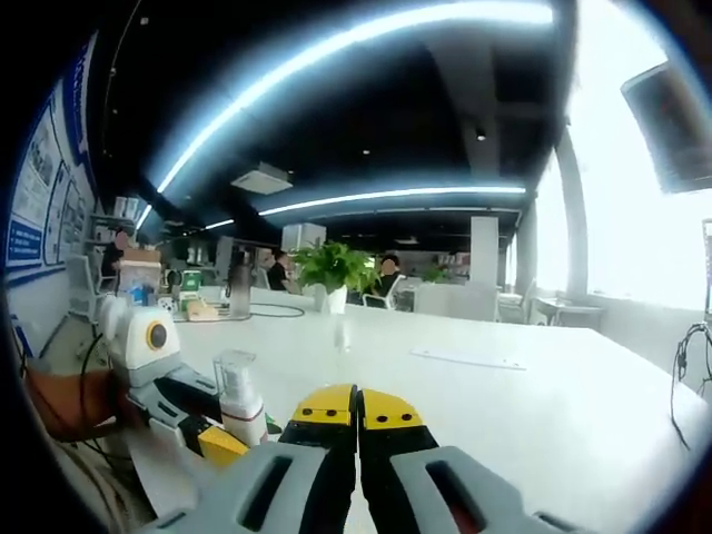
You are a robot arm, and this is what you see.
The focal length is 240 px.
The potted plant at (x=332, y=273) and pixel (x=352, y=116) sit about 7.5 ft from each other.
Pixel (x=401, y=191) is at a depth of 13.3 ft.
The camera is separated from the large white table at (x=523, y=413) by 0.8 ft.
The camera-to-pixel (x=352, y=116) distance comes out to 7.6 ft.
